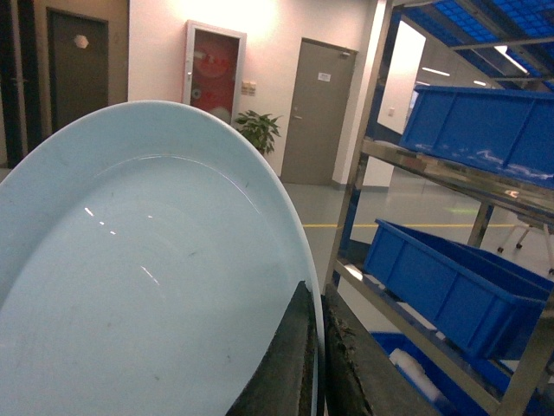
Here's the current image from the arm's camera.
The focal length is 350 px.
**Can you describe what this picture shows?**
A large pale, smooth, rounded object is held close to the camera by dark gripper fingers, with a metal rack of blue bins on the right and doors, a red panel and a green plant in the background.

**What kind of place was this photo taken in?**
An indoor workspace or storage area

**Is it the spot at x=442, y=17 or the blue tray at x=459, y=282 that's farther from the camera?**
spot at x=442, y=17

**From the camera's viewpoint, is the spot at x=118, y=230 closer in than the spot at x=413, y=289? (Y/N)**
Y

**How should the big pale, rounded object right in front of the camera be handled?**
Hold it gently by its rim and avoid squeezing it hard, since it looks smooth and thin-edged.

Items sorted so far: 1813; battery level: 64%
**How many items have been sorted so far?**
1813 items

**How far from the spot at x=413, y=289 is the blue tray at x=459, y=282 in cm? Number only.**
14.9

